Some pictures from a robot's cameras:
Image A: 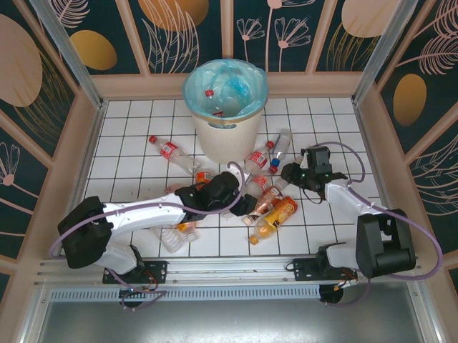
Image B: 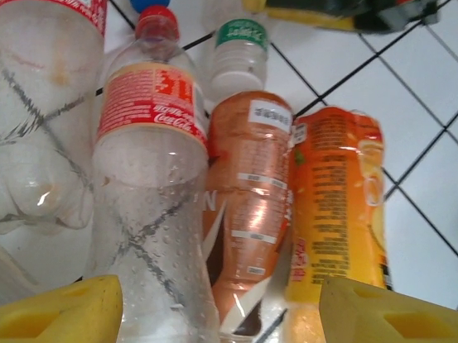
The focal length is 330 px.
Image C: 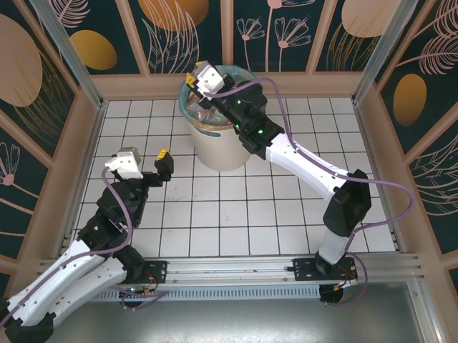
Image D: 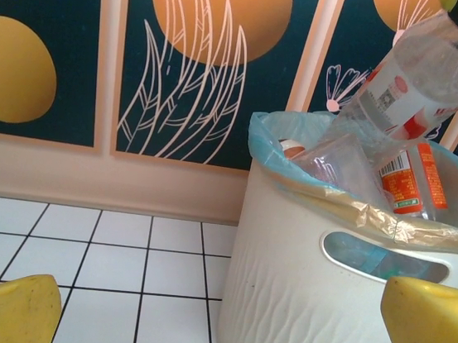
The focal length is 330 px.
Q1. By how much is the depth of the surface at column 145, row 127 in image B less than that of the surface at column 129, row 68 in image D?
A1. 407mm

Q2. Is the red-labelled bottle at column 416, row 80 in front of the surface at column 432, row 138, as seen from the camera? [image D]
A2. Yes

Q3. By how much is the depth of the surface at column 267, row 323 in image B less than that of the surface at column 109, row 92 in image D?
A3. 366mm

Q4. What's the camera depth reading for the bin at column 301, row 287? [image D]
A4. 284mm

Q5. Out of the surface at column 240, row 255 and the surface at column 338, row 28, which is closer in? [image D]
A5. The surface at column 240, row 255

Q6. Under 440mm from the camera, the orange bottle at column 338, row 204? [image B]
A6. Yes

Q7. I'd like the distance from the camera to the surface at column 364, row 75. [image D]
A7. 619mm

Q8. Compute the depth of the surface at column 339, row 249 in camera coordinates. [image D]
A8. 255mm

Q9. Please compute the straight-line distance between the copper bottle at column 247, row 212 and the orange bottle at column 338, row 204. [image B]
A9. 57mm

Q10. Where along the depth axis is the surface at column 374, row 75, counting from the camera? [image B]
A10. 327mm

